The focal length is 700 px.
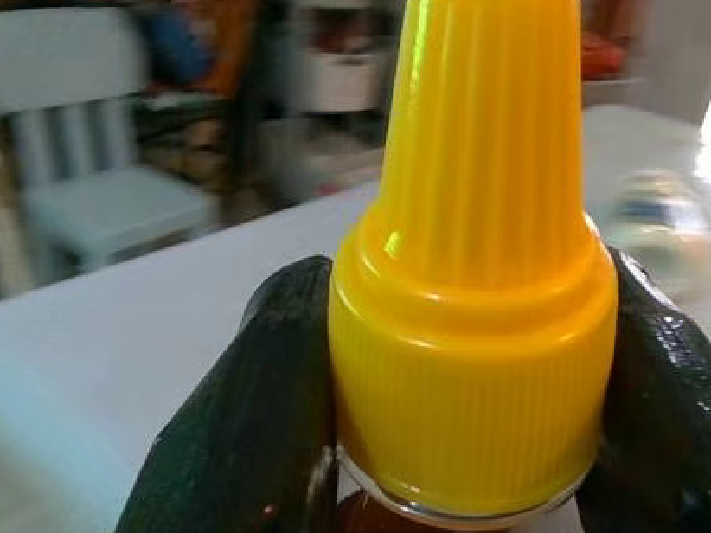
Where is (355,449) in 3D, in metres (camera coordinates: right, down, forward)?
(0.000, 0.019, 0.073)

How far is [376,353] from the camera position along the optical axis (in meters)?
0.07

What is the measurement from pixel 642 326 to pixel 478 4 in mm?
37

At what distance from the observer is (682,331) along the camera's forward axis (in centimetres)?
7.1

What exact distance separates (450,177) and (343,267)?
1.5 centimetres

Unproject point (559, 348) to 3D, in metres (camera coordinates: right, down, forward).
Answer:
(0.018, 0.007, 0.062)

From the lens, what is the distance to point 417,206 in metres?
0.06

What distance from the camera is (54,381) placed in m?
0.32

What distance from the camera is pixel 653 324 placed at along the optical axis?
7.1 centimetres

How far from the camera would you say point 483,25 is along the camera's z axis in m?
0.06

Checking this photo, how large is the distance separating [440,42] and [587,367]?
0.03 m

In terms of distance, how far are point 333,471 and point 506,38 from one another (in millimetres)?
44

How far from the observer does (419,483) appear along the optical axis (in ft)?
0.23

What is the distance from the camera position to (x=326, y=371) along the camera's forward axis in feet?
0.23

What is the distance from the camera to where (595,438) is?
73 millimetres

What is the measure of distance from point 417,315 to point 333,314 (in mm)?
11

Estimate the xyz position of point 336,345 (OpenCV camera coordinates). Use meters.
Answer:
(-0.002, 0.008, 0.070)

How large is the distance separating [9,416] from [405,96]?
0.950 ft
